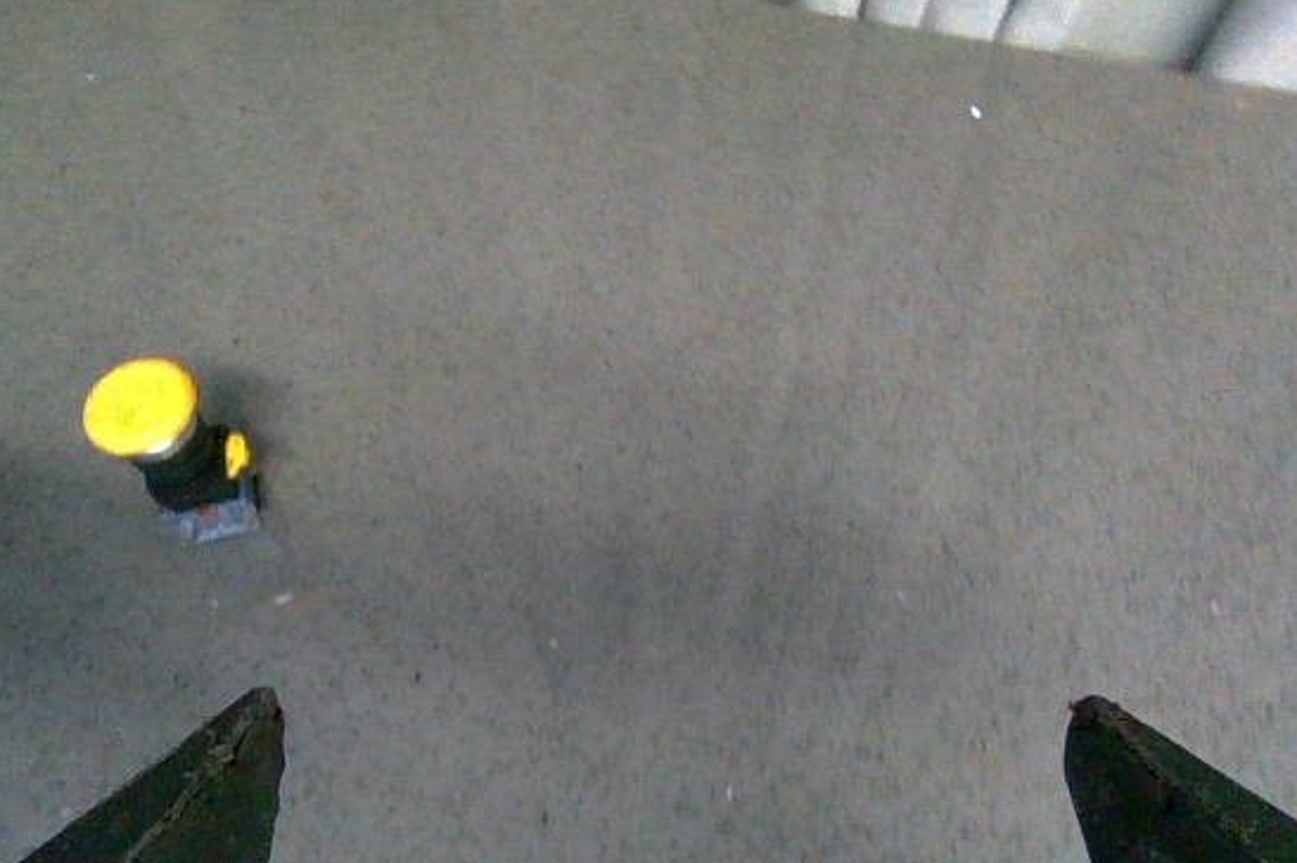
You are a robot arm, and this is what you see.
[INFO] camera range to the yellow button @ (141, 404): 30.5 centimeters
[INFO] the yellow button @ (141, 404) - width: 3.6 centimeters
